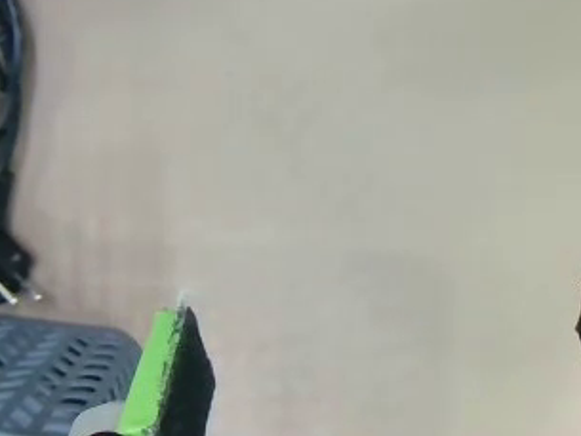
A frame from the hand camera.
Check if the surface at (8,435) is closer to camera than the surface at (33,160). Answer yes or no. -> yes
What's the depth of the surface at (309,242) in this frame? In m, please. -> The depth at the surface at (309,242) is 0.345 meters.
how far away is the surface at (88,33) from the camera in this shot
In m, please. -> The depth of the surface at (88,33) is 0.325 meters.
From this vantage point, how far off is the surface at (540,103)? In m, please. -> Judging by eye, the surface at (540,103) is 0.316 meters from the camera.
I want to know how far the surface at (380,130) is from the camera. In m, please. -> From the lens, the surface at (380,130) is about 0.326 meters away.
